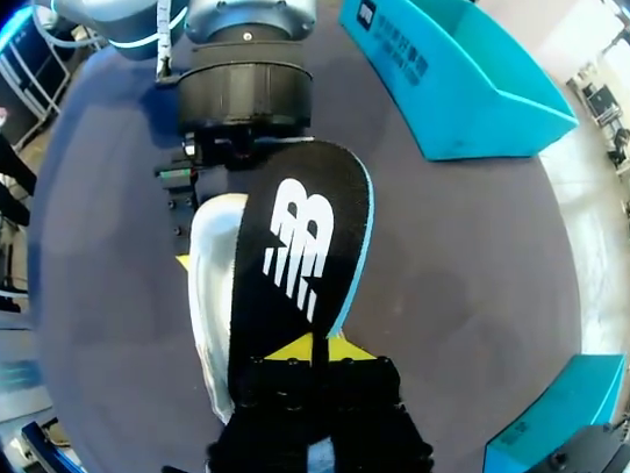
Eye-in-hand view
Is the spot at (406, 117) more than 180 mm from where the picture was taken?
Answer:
Yes.
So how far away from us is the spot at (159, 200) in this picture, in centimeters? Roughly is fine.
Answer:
About 23 cm.
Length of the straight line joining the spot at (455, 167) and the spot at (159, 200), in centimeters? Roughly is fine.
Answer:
About 36 cm.
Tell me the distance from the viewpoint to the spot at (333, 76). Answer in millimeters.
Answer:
About 297 mm.
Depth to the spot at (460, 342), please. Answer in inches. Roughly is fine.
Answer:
About 9 in.
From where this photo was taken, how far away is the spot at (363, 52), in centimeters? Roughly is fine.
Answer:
About 32 cm.
